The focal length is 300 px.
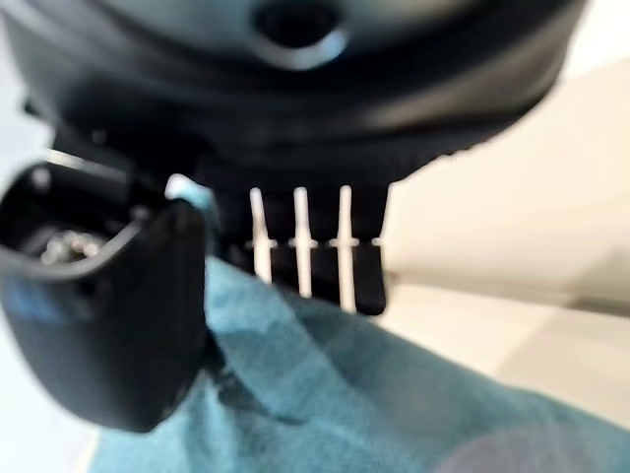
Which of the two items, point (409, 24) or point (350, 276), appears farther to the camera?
point (350, 276)

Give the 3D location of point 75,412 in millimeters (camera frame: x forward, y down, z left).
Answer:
(85, 48, 69)

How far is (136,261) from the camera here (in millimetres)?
69

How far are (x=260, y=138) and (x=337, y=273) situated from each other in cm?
8.7

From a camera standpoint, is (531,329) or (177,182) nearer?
(177,182)

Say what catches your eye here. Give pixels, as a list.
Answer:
- cloth (325, 395)

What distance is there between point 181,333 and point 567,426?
0.336ft

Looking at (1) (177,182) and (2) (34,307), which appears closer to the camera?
(2) (34,307)

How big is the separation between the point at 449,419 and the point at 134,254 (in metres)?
0.088

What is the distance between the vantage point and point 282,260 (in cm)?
14.0

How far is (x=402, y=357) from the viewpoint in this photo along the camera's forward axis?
0.301ft

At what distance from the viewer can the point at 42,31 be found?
1.72 inches

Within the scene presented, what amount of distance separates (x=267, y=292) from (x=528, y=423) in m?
0.083

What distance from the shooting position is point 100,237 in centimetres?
7.0

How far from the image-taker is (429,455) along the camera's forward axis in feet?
0.257

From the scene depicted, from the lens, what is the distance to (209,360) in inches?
3.91

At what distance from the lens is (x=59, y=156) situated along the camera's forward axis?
2.71 inches

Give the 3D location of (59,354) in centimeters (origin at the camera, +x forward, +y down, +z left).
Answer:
(7.1, 2.6, 6.1)
